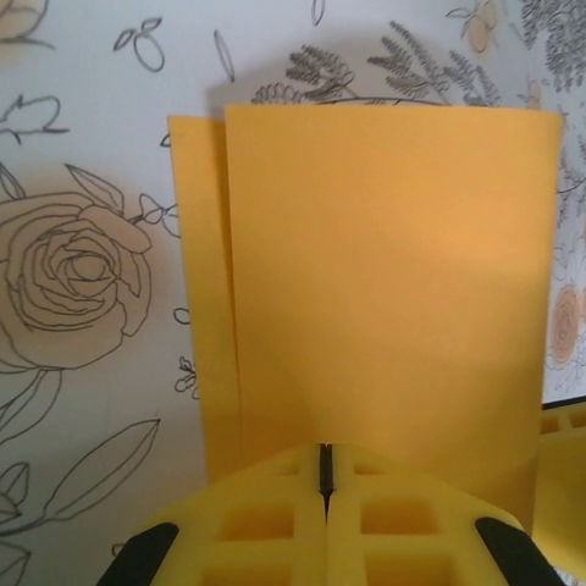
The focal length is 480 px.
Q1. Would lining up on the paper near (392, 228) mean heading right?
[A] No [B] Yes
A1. [B]

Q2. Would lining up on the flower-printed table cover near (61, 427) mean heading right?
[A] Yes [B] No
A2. [B]

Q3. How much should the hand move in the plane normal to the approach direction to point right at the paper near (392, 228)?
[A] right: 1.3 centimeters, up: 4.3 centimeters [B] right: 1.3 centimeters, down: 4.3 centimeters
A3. [A]

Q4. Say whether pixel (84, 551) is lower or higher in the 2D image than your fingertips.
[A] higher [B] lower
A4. [B]

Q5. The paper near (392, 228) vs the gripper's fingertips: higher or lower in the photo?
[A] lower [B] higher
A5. [B]

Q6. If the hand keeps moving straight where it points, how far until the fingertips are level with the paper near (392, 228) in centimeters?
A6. 1.8 centimeters.

